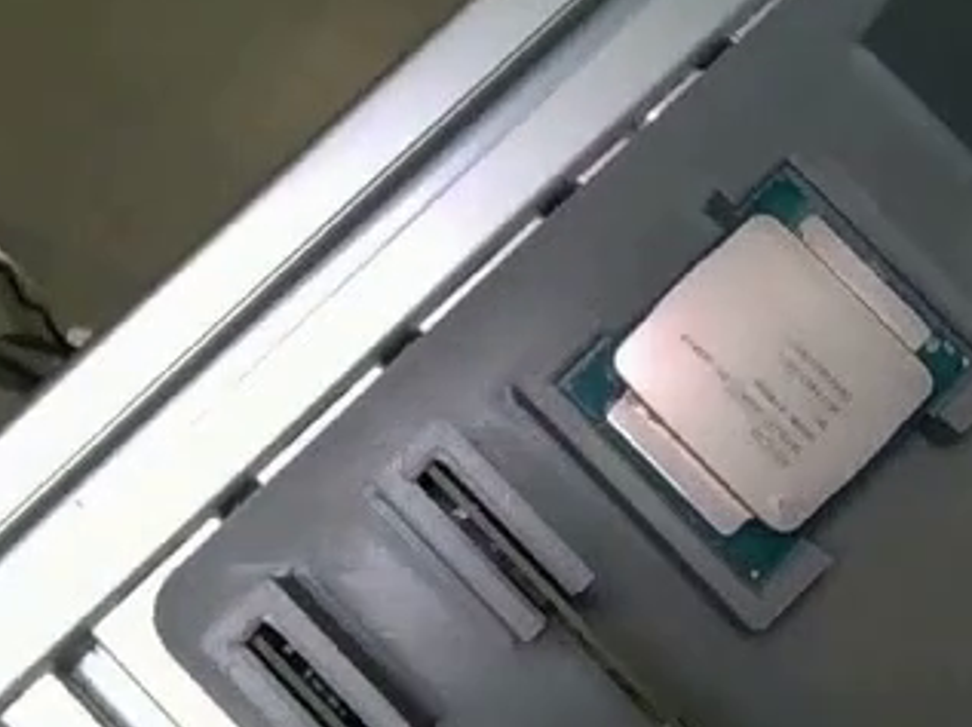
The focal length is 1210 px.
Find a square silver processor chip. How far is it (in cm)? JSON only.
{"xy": [761, 357], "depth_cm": 19.5}
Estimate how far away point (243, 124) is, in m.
1.084
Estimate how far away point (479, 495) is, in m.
0.184
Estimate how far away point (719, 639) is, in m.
0.206
